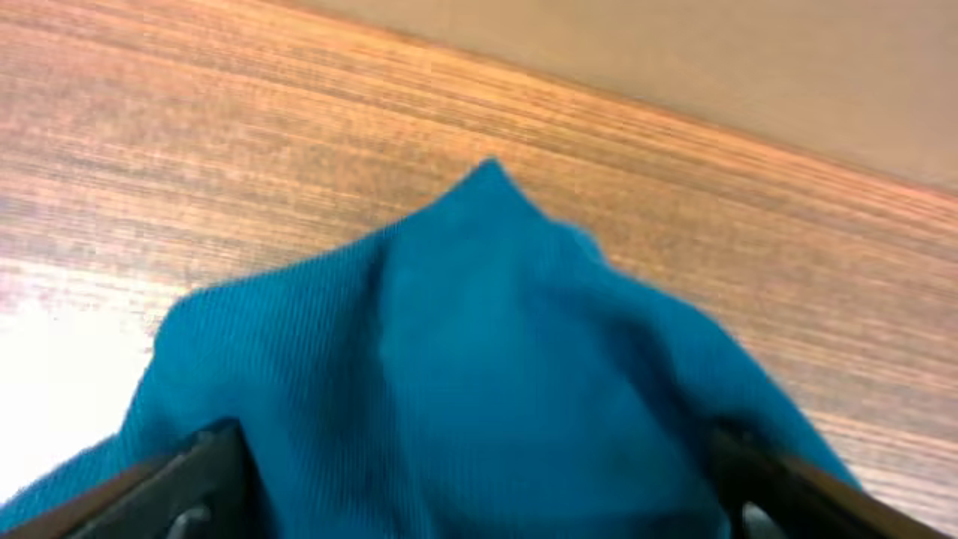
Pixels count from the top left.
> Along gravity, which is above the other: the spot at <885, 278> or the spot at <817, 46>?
spot at <817, 46>
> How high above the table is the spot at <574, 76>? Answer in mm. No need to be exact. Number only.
0
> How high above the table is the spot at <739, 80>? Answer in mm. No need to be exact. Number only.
17
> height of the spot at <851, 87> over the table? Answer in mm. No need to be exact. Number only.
27
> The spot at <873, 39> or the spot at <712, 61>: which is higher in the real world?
spot at <873, 39>
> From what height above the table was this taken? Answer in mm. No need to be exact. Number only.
121
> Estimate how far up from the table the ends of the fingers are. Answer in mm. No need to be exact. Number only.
22
